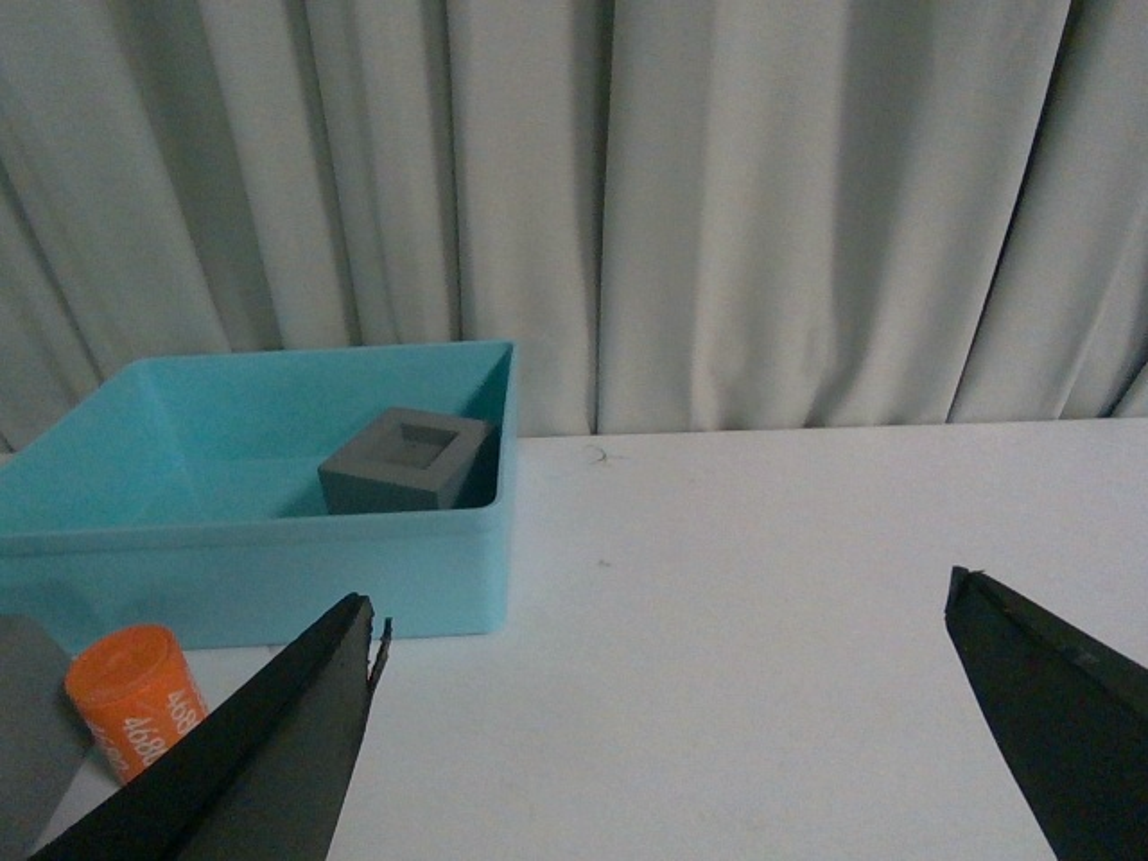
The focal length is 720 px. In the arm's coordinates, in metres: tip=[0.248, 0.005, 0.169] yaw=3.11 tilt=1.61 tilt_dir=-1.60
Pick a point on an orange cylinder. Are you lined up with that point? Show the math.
Orange cylinder: pixel (135, 689)
Where the gripper would land if lowered straight down: below the picture
Offset right in the picture ≈ -0.208 m
Offset up in the picture ≈ 0.146 m
Picture right, in the arm's axes = (cos(yaw), sin(yaw)) = (cos(3.11), sin(3.11)) = (-1.000, 0.032)
Picture up, in the arm's axes = (-sin(yaw), cos(yaw)) = (-0.032, -1.000)
Move = offset right · picture right + offset up · picture up = -0.208 · (-1.000, 0.032) + 0.146 · (-0.032, -1.000) = (0.203, -0.153) m
Goal = tip + move = (0.248, 0.005) + (0.203, -0.153) = (0.451, -0.148) m
Length of the move = √(0.203² + (-0.153)²) = 0.254 m
Lined up (within 0.02 m)? 0.254 ≥ 0.02, so no
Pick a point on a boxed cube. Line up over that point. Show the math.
Boxed cube: pixel (409, 460)
Where the gripper would land if lowered straight down: below the picture
Offset right in the picture ≈ -0.127 m
Offset up in the picture ≈ 0.342 m
Picture right, in the arm's axes = (cos(yaw), sin(yaw)) = (cos(3.11), sin(3.11)) = (-1.000, 0.032)
Picture up, in the arm's axes = (-sin(yaw), cos(yaw)) = (-0.032, -1.000)
Move = offset right · picture right + offset up · picture up = -0.127 · (-1.000, 0.032) + 0.342 · (-0.032, -1.000) = (0.116, -0.346) m
Goal = tip + move = (0.248, 0.005) + (0.116, -0.346) = (0.364, -0.341) m
Length of the move = √(0.116² + (-0.346)²) = 0.365 m
Already lined up (within 0.02 m)? 0.365 ≥ 0.02, so no
